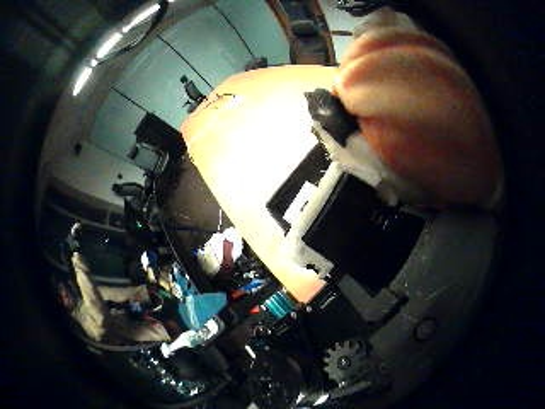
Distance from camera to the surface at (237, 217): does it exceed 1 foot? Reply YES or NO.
YES.

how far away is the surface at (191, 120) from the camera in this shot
~4.4 feet.

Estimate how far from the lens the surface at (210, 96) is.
~4.5 feet.

